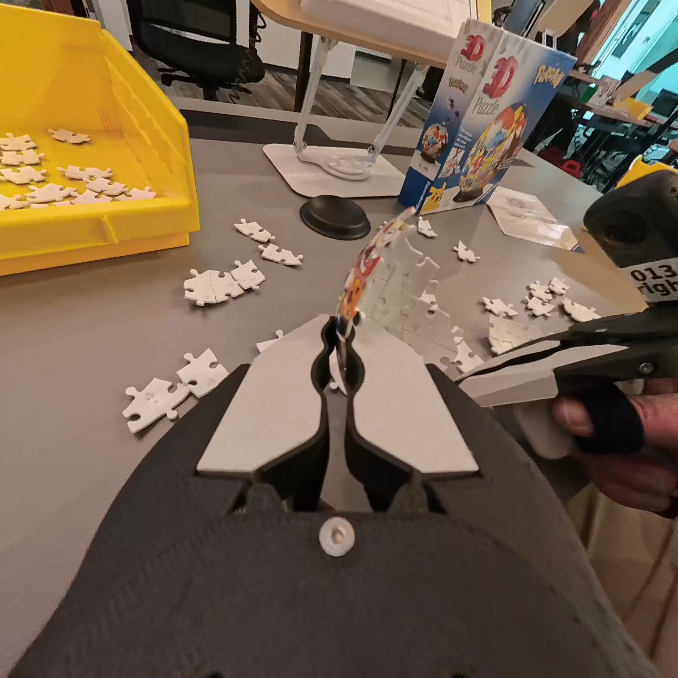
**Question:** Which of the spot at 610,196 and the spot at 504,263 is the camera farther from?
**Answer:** That's the spot at 504,263.

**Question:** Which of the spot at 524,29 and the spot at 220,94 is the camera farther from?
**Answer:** That's the spot at 524,29.

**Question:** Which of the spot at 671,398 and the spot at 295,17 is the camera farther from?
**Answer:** That's the spot at 295,17.

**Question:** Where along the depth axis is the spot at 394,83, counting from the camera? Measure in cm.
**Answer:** About 428.6 cm from the camera.

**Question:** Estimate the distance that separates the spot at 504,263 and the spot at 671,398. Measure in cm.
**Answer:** They're about 27.9 cm apart.

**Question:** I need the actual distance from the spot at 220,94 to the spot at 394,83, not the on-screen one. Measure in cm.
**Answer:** Looks like 380.5 cm.

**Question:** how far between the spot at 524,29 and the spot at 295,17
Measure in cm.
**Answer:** Somewhere around 372.7 cm.

